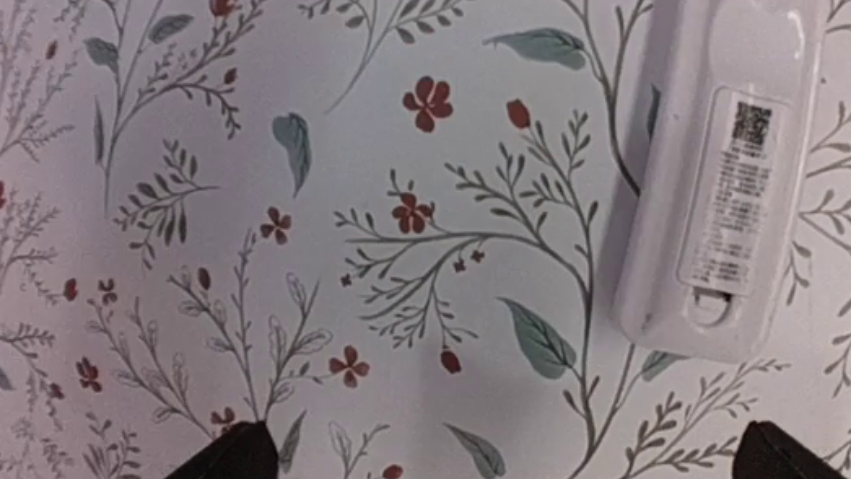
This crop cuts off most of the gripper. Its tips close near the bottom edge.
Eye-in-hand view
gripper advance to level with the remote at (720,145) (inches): 2.9
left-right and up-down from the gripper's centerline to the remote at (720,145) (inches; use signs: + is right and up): [2.3, 1.3]
